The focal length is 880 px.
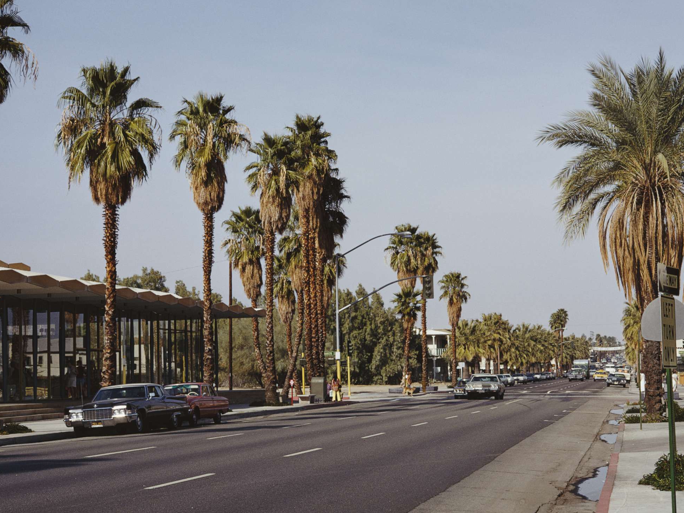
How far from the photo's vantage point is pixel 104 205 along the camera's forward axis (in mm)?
32326

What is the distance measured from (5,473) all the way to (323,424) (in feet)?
47.5

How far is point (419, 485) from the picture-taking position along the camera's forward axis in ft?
44.6

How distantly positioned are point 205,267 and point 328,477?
2515cm

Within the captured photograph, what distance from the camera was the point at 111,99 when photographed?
107 ft

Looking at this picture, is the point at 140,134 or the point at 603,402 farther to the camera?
the point at 603,402

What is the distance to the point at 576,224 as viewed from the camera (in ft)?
87.6

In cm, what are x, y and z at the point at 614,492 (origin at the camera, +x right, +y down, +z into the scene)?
(379, 329, 1209)

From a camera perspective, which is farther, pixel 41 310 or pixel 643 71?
pixel 41 310

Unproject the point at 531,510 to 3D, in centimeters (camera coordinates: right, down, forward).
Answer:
(252, 338, 1159)

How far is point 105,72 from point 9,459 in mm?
18374

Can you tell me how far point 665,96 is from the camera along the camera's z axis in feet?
78.2

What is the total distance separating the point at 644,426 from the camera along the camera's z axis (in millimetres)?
24742

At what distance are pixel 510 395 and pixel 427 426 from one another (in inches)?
1358

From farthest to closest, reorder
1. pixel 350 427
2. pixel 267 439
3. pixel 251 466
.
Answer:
pixel 350 427 > pixel 267 439 > pixel 251 466

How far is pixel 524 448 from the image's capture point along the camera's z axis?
65.8 ft

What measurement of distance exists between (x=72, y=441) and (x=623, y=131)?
17.6 meters

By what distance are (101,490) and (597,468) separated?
29.7 feet

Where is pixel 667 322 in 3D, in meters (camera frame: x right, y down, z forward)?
(3.62, 0.73, 9.66)

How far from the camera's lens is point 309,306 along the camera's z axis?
48833 mm

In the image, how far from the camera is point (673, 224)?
23.8m

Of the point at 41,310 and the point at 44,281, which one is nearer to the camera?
the point at 44,281

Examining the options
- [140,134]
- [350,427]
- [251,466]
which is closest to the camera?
[251,466]
